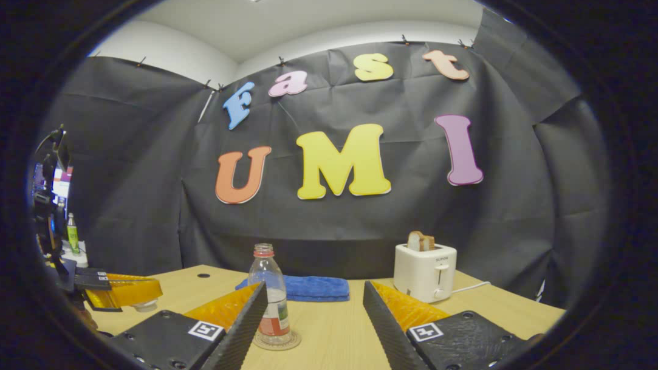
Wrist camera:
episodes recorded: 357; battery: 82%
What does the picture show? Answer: It shows a gripper's view of a table with a bottle, a blue towel and a white toaster, with colourful letters on a black backdrop behind.
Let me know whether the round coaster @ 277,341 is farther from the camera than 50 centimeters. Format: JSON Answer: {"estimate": false}
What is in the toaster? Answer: Bread is in the toaster.
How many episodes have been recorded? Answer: 357 episodes
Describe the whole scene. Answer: A light wooden table stands in front of a black cloth backdrop with colourful letters reading "Fast UMI". On the table are a clear bottle, a folded blue towel and a white toaster with bread in it. Two gripper fingers with black and orange parts reach in from the bottom of the view.
